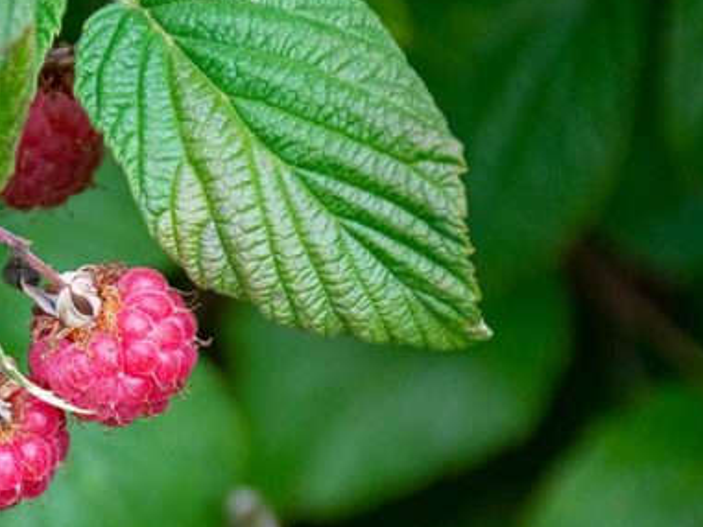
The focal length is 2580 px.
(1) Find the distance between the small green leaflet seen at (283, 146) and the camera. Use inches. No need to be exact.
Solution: 11
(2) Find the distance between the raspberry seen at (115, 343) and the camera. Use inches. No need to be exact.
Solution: 11
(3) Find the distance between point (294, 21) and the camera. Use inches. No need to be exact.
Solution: 11
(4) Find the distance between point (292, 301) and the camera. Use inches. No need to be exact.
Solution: 11
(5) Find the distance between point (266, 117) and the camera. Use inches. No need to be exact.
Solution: 11
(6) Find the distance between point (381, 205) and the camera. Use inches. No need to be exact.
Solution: 11
